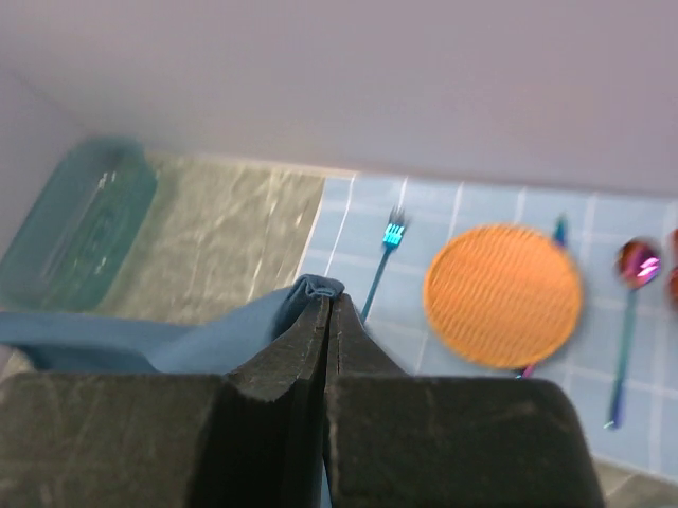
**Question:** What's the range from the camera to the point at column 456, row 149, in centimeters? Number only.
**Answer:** 54.4

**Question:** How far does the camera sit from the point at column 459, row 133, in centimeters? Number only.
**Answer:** 51.2

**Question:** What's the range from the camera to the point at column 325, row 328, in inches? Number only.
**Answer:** 4.2

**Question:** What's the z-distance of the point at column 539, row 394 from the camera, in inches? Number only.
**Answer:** 1.3

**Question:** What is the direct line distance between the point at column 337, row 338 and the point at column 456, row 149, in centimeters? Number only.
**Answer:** 49.2

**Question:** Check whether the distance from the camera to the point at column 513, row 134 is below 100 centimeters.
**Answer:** Yes.

